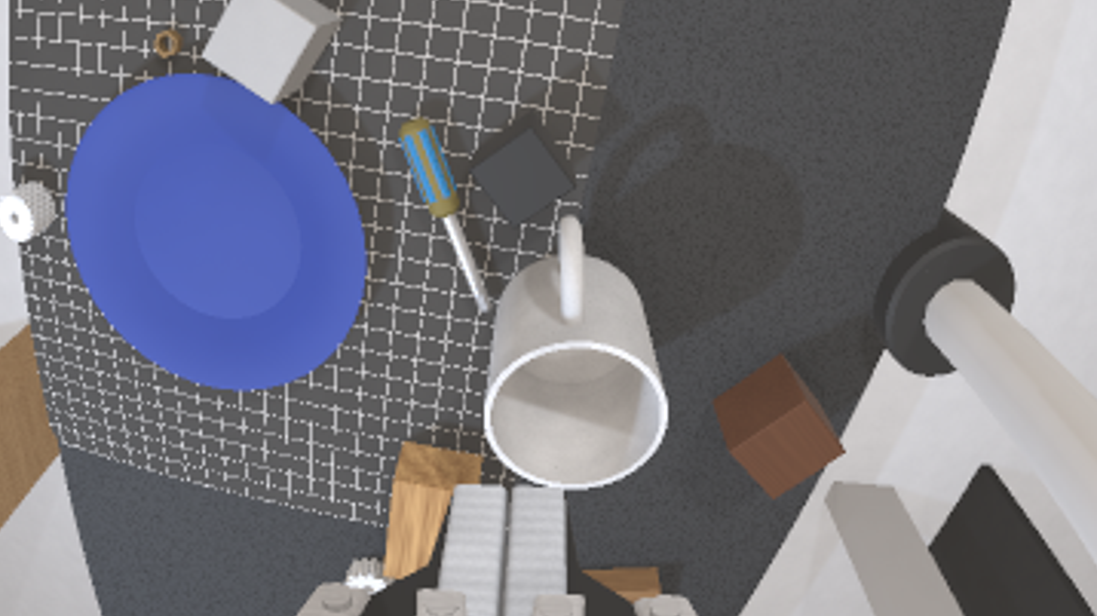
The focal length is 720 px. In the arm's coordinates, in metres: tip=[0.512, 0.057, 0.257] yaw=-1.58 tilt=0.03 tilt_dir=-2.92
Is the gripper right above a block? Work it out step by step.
Block: pixel (522, 170)
Where the gripper would land: (530, 174)
Error right in the picture ≈ -0.003 m
Error up in the picture ≈ 0.002 m
Picture right, in the arm's axes = (cos(yaw), sin(yaw)) = (cos(-1.58), sin(-1.58)) = (-0.009, -1.000)
Picture up, in the arm's axes = (-sin(yaw), cos(yaw)) = (1.000, -0.009)
Move = error right × picture right + error up × picture up = -0.003 × (-0.009, -1.000) + 0.002 × (1.000, -0.009) = (0.002, 0.003) m
New position = tip + move = (0.512, 0.057) + (0.002, 0.003) = (0.514, 0.060) m
Length of the move = √(0.002² + 0.003²) = 0.004 m
Lined up (within 0.02 m)? 0.004 < 0.02, so yes
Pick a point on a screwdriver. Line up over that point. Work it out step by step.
Screwdriver: pixel (439, 194)
Where the gripper would land: (530, 174)
Error right in the picture ≈ -0.044 m
Error up in the picture ≈ -0.016 m
Picture right, in the arm's axes = (cos(yaw), sin(yaw)) = (cos(-1.58), sin(-1.58)) = (-0.009, -1.000)
Picture up, in the arm's axes = (-sin(yaw), cos(yaw)) = (1.000, -0.009)
Move = error right × picture right + error up × picture up = -0.044 × (-0.009, -1.000) + (-0.016) × (1.000, -0.009) = (-0.016, 0.044) m
New position = tip + move = (0.512, 0.057) + (-0.016, 0.044) = (0.496, 0.101) m
Length of the move = √((-0.016)² + 0.044²) = 0.047 m
Already lined up (within 0.02 m)? 0.047 ≥ 0.02, so no
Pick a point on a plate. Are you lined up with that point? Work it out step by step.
Plate: pixel (216, 231)
Where the gripper would land: (530, 174)
Error right in the picture ≈ -0.171 m
Error up in the picture ≈ -0.042 m
Picture right, in the arm's axes = (cos(yaw), sin(yaw)) = (cos(-1.58), sin(-1.58)) = (-0.009, -1.000)
Picture up, in the arm's axes = (-sin(yaw), cos(yaw)) = (1.000, -0.009)
Move = error right × picture right + error up × picture up = -0.171 × (-0.009, -1.000) + (-0.042) × (1.000, -0.009) = (-0.040, 0.171) m
New position = tip + move = (0.512, 0.057) + (-0.040, 0.171) = (0.472, 0.228) m
Length of the move = √((-0.040)² + 0.171²) = 0.176 m
Lined up (within 0.02 m)? 0.176 ≥ 0.02, so no
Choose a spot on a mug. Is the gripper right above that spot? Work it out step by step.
Mug: pixel (574, 393)
Where the gripper would land: (530, 174)
Error right in the picture ≈ 0.024 m
Error up in the picture ≈ -0.130 m
Picture right, in the arm's axes = (cos(yaw), sin(yaw)) = (cos(-1.58), sin(-1.58)) = (-0.009, -1.000)
Picture up, in the arm's axes = (-sin(yaw), cos(yaw)) = (1.000, -0.009)
Move = error right × picture right + error up × picture up = 0.024 × (-0.009, -1.000) + (-0.130) × (1.000, -0.009) = (-0.130, -0.023) m
New position = tip + move = (0.512, 0.057) + (-0.130, -0.023) = (0.382, 0.034) m
Length of the move = √((-0.130)² + (-0.023)²) = 0.132 m
Lined up (within 0.02 m)? 0.132 ≥ 0.02, so no
